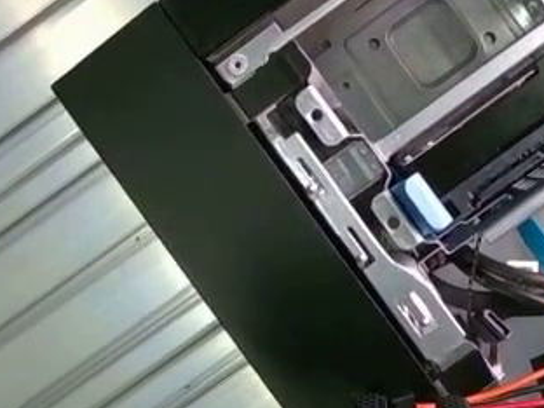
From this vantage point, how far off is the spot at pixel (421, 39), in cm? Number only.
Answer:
33.2
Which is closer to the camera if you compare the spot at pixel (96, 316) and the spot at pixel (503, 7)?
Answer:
spot at pixel (503, 7)
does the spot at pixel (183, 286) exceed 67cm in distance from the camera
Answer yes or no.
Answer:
no
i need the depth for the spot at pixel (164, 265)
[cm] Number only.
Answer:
36.8
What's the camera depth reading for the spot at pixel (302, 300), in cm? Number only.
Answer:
17.8
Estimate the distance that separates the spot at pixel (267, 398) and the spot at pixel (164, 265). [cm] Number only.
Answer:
8.6
